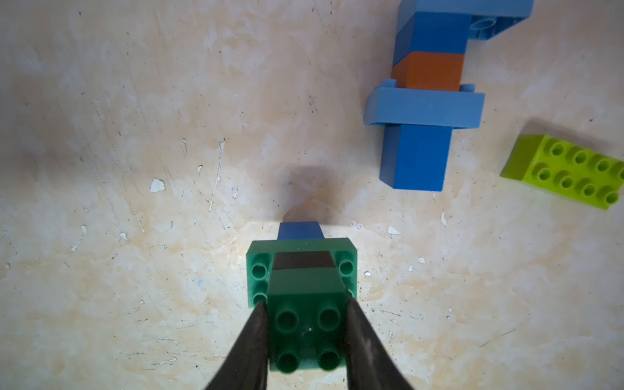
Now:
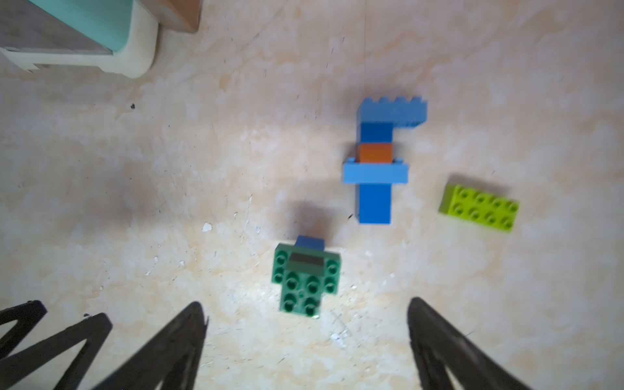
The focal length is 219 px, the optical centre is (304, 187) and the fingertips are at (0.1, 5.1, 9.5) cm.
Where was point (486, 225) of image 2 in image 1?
[572, 197]
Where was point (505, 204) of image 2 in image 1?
[613, 168]
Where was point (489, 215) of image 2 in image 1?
[585, 184]
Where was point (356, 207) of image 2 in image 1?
[383, 163]
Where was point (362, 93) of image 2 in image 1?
out of view
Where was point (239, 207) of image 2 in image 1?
[205, 158]
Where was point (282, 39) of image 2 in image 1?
out of view
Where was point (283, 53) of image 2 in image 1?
out of view
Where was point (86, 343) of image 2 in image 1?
out of view
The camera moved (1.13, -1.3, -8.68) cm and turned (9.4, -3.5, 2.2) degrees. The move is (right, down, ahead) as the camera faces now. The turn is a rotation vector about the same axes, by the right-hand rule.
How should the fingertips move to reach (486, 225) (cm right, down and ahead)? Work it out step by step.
In image 1: (572, 197)
Lens distortion: small
Without the rotation = (572, 197) rotated by (-9.4, 3.5, -2.2) degrees = (615, 224)
Disparity in x = 615 - 486 = 129 px
Pixels from centre = 615 - 304 = 311 px
Depth = (focal length * move right - pixels from centre * move ahead) / disparity = (219 * 1.13 - 311 * (-8.68)) / 129 = (247.47 - (-2699.48)) / 129 = 2946.95 / 129 = 22.8 cm
Right of the camera ~ 19.0 cm
Down from the camera ~ 3.7 cm
Offset = (right, down, depth) - fingertips = (19.0, 3.7, 22.8) - (0.1, 5.1, 9.5) = (18.9, -1.4, 13.3) cm
Would closing now pinch that exact spot? no
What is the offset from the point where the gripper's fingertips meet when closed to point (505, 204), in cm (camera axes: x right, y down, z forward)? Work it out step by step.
In image 1: (613, 168)
Lens distortion: small
Without the rotation = (613, 168) rotated by (-9.4, 3.5, -2.2) degrees = (654, 191)
Disparity in x = 654 - 505 = 149 px
Pixels from centre = 654 - 304 = 350 px
Depth = (focal length * move right - pixels from centre * move ahead) / disparity = (219 * 1.13 - 350 * (-8.68)) / 149 = (247.47 - (-3038)) / 149 = 3285.47 / 149 = 22.1 cm
Right of the camera ~ 20.4 cm
Down from the camera ~ 1.6 cm
Offset = (right, down, depth) - fingertips = (20.4, 1.6, 22.1) - (0.1, 5.1, 9.5) = (20.3, -3.5, 12.6) cm
Would closing now pinch that exact spot? no
